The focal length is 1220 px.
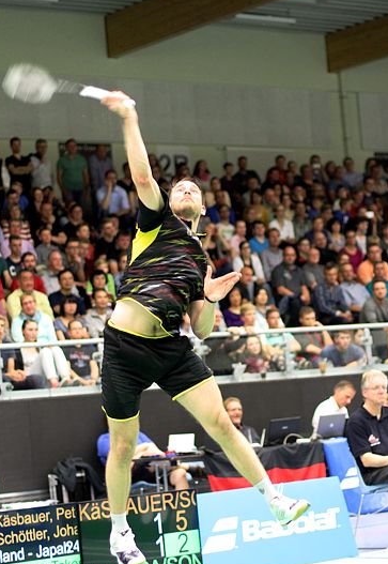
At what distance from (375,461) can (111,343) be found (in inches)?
258

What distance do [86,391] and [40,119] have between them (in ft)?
30.7

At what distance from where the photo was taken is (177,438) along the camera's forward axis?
46.9 feet

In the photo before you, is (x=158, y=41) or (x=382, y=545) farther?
(x=158, y=41)

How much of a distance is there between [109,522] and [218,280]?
4841mm

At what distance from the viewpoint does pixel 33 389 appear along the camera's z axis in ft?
46.5

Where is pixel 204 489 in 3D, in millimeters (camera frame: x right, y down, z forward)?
(126, 2453, 14390)

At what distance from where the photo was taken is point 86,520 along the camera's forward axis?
1087cm

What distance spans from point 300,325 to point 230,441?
1123cm

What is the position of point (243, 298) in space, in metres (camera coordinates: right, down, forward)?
(0.73, 0.24, 18.11)

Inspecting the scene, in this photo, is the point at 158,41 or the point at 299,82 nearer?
the point at 158,41

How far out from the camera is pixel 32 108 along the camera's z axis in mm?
22477

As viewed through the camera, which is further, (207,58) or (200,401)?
(207,58)

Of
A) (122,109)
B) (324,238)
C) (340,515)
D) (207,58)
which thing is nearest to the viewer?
(122,109)

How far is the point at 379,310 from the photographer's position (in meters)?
18.4

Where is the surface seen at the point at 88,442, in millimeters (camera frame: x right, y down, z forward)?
(-1283, 1944, 14757)

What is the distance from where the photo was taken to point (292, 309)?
723 inches

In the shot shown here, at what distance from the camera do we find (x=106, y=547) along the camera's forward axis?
1087cm

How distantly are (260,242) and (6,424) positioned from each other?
7.36 meters

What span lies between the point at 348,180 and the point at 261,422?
30.0 ft

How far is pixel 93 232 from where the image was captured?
19.2 m

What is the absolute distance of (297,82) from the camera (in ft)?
86.9

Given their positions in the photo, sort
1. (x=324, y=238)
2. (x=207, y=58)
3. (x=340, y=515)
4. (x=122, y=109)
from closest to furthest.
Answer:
(x=122, y=109), (x=340, y=515), (x=324, y=238), (x=207, y=58)
